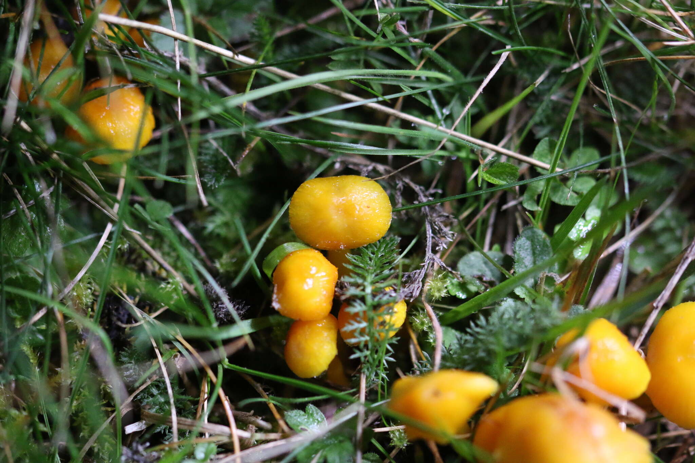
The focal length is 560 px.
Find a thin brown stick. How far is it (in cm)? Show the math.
Location: (222, 394)
Edges: (177, 334), (240, 450)
Size in the image = √((240 - 177)² + (450 - 334)²) = 132 px
Physical size ≈ 2.7 cm
Depth = focal length · physical size / size in the image = 560 · 2.7 / 132 = 11.5 cm
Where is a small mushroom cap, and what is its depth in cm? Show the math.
Location: (440, 400)
Edges: (391, 409), (497, 386)
Size in the image = √((497 - 391)² + (409 - 386)²) = 108 px
Physical size ≈ 1.8 cm
Depth = focal length · physical size / size in the image = 560 · 1.8 / 108 = 9.3 cm
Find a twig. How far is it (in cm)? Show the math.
Location: (321, 86)
Edges: (102, 13), (547, 166)
Size in the image = √((547 - 102)² + (166 - 13)²) = 471 px
Physical size ≈ 10.7 cm
Depth = focal length · physical size / size in the image = 560 · 10.7 / 471 = 12.7 cm
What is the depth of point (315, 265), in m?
0.112
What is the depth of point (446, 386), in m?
0.093
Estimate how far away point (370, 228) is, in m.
0.115
